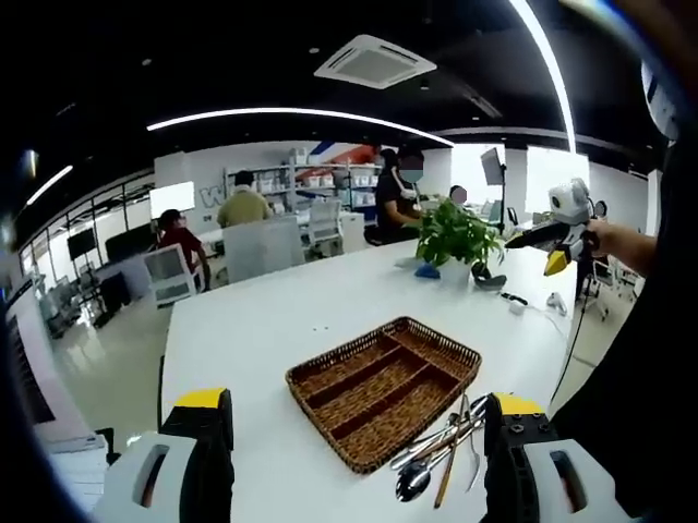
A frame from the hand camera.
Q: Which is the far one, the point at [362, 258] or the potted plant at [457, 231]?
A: The point at [362, 258].
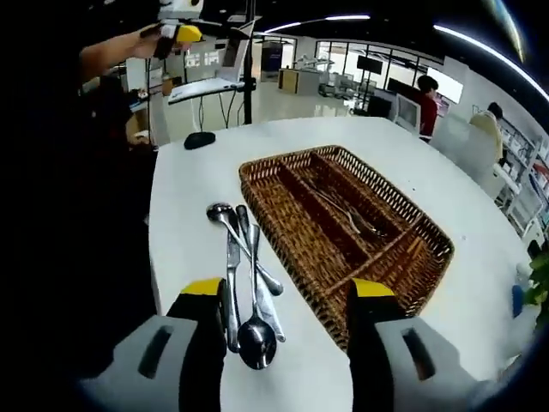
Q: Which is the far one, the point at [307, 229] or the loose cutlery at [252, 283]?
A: The point at [307, 229].
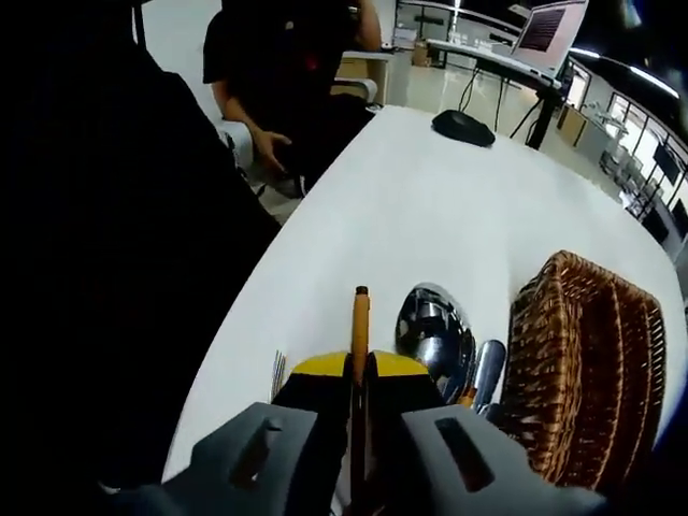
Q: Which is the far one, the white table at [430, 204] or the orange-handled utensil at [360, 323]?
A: The white table.
